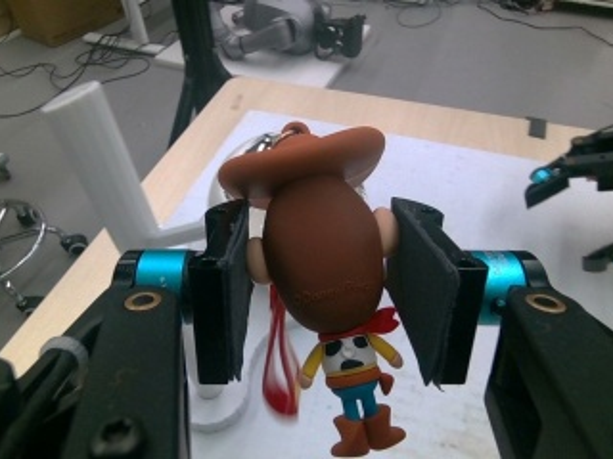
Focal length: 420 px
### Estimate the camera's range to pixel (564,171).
0.37 metres

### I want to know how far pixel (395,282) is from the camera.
0.11 metres

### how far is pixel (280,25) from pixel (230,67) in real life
0.28 metres

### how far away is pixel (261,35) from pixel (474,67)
0.95 metres

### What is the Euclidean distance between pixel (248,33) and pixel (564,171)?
1.76 metres

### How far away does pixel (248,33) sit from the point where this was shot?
1.85 metres

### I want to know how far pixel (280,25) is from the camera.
1.75 metres

